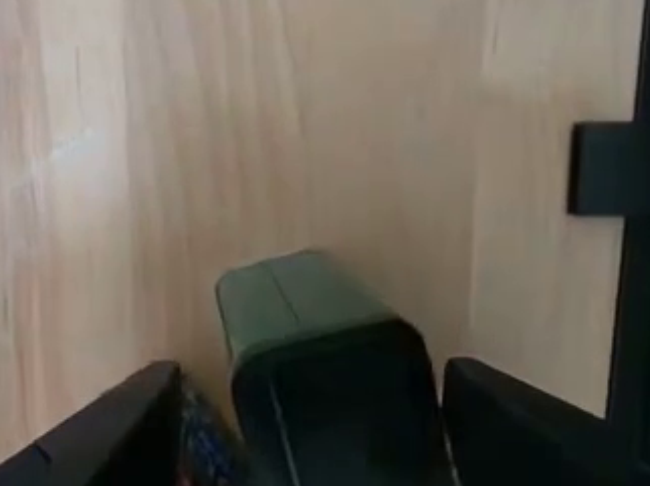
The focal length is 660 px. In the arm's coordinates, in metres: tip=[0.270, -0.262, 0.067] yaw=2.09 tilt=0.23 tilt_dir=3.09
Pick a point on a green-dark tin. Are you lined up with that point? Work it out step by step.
Green-dark tin: pixel (330, 438)
Going straight down, the gripper lands at: (303, 394)
Gap right in the image ≈ 0.002 m
Gap up in the image ≈ -0.003 m
Image right, in the arm's axes = (cos(yaw), sin(yaw)) = (cos(2.09), sin(2.09)) = (-0.496, 0.868)
Image up, in the arm's axes = (-sin(yaw), cos(yaw)) = (-0.868, -0.496)
Move = gap right × image right + gap up × image up = 0.002 × (-0.496, 0.868) + (-0.003) × (-0.868, -0.496) = (0.002, 0.003) m
New position = tip + move = (0.270, -0.262) + (0.002, 0.003) = (0.272, -0.259) m
Distance to move = √(0.002² + 0.003²) = 0.004 m
Lined up (within 0.02 m)? 0.004 < 0.02, so yes
